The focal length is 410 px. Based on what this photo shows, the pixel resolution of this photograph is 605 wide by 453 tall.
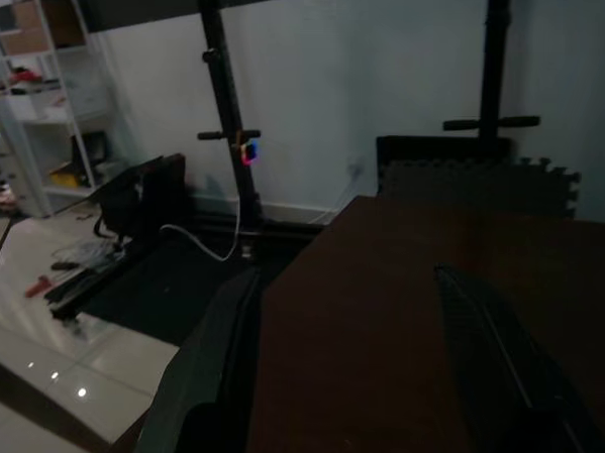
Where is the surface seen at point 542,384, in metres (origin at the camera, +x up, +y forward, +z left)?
(-0.027, 0.070, -0.041)

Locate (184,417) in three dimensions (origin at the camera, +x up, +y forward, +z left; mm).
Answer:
(-30, 65, 19)

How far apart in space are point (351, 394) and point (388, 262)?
16.7cm

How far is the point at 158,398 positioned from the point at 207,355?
1.1 centimetres

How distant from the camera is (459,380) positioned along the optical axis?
0.09m

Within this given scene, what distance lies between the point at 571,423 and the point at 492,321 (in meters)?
0.02

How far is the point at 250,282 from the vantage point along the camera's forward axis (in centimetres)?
10.0

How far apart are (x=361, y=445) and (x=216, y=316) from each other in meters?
0.21

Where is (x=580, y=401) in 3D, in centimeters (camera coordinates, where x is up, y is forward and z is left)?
(-2.9, 6.8, -4.7)

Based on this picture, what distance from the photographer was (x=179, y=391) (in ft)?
0.23

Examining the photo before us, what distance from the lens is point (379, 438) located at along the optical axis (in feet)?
0.83

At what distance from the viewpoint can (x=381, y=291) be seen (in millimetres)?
381

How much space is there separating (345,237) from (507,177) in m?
0.79

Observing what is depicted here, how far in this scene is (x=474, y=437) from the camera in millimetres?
82

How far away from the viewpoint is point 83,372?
3.935 ft

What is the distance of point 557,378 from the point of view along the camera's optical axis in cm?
7.1

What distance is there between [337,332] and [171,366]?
0.890 ft

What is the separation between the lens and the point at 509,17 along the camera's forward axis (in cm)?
96.8
